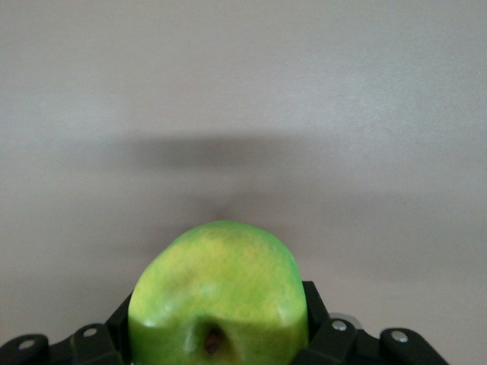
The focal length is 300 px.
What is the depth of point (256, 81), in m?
0.25
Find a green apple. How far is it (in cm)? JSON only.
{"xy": [218, 299], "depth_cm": 11.2}
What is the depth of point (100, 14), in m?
0.26
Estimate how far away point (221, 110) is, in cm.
25.8
